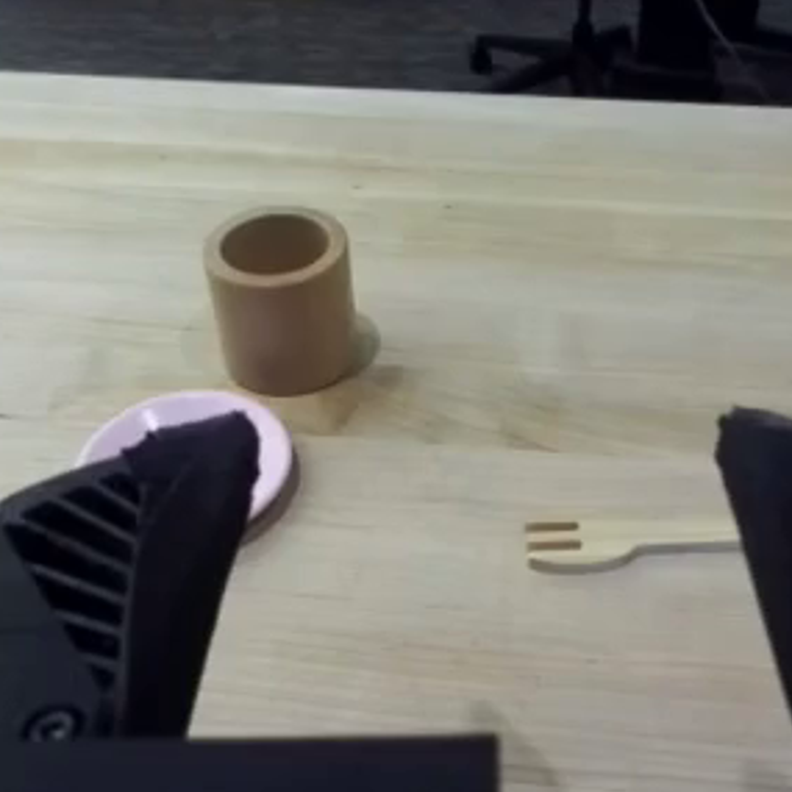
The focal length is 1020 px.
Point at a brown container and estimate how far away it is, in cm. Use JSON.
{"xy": [276, 251], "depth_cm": 42.9}
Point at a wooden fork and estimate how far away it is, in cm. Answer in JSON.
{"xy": [571, 546], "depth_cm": 36.1}
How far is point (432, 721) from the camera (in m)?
0.312
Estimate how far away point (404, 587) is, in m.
0.351
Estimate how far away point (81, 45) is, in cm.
285.4
